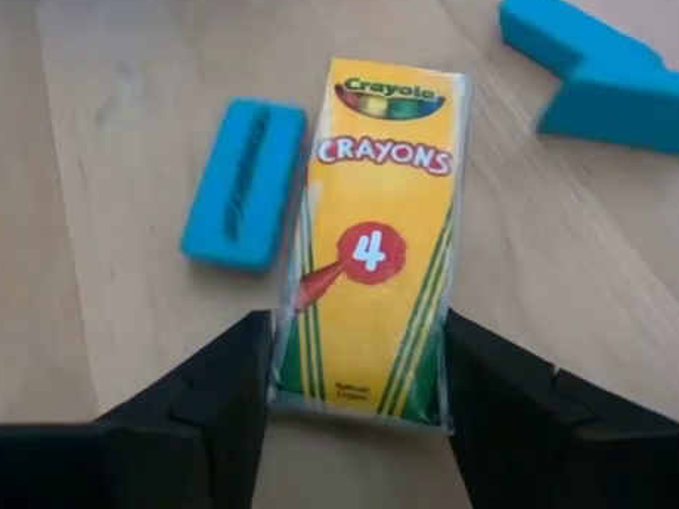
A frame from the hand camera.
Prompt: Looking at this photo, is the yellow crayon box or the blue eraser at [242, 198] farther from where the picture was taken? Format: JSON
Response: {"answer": "blue eraser"}

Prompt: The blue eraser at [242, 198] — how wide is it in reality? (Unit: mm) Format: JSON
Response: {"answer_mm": 22}

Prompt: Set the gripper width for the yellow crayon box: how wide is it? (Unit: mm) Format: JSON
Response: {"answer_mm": 35}

